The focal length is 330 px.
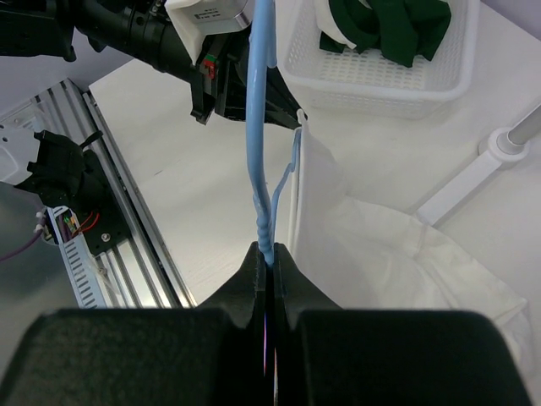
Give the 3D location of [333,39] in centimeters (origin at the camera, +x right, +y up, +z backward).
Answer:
(10.3, 29.0, -57.1)

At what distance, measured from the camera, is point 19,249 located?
0.546 metres

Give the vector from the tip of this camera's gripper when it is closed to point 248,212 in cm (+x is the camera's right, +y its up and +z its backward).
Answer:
(-3.9, 1.0, -37.1)

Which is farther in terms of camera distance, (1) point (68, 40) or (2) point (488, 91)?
(2) point (488, 91)

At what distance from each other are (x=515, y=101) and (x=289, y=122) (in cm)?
42.4

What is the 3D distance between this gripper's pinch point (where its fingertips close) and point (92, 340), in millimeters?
119

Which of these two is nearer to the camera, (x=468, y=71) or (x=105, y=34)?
(x=105, y=34)

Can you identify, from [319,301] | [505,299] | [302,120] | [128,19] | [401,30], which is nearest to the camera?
[319,301]

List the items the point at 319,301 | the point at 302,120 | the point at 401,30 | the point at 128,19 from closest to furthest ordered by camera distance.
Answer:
the point at 319,301 → the point at 128,19 → the point at 302,120 → the point at 401,30

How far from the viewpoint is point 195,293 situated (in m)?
0.486

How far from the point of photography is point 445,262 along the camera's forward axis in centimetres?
44.0

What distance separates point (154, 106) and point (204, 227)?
27.5 cm

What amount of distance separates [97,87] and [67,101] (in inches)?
2.64

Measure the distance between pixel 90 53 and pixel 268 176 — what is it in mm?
480

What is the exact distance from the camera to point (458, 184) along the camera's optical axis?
0.461m

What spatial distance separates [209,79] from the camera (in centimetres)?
24.8

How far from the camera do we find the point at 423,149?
0.513m

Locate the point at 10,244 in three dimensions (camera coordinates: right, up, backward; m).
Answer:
(-0.458, -0.065, -0.569)

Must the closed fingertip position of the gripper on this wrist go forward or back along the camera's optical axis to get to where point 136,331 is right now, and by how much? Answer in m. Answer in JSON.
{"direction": "back", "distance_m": 0.117}

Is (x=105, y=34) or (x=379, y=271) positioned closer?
(x=105, y=34)

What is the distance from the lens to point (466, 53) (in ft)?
1.449

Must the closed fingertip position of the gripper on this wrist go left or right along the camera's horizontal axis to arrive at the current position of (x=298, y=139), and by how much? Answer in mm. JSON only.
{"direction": "right", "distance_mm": 26}

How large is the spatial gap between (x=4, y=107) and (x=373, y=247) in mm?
771

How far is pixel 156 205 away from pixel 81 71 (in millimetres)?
389

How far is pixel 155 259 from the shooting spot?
0.518m

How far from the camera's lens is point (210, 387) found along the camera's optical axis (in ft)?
0.103

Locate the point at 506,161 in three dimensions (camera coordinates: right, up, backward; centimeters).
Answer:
(32.7, 6.4, -45.9)
